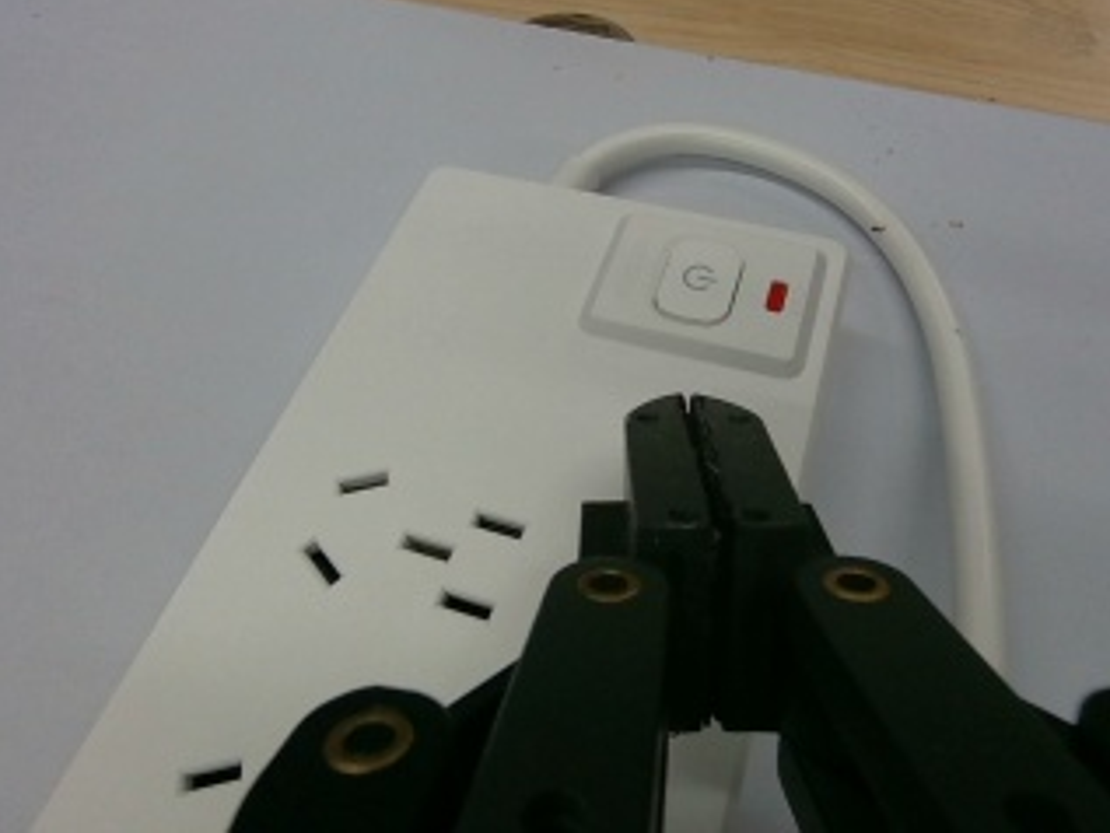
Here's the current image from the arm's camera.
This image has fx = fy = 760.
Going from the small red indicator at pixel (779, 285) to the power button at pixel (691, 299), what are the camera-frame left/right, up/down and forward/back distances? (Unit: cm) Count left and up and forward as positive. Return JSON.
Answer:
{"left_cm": 1.6, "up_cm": -0.3, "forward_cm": -0.1}
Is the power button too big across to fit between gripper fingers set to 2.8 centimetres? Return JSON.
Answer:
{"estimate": false}
